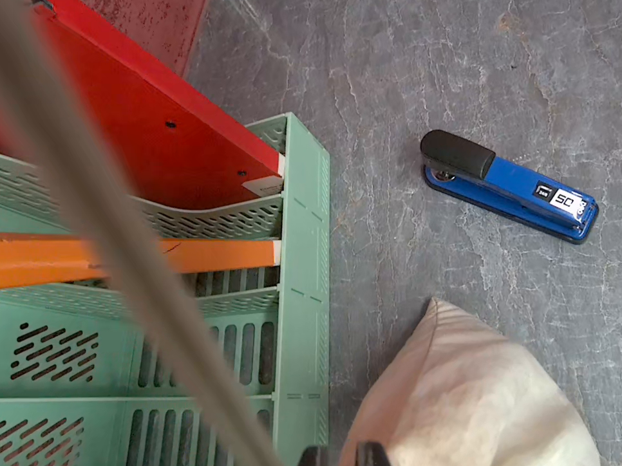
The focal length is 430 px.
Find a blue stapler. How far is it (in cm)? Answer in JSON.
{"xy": [461, 170], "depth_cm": 37.0}
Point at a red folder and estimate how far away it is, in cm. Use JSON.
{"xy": [196, 162], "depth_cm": 36.3}
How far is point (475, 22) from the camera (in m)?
0.475
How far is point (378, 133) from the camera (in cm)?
48.2
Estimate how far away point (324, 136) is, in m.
0.512
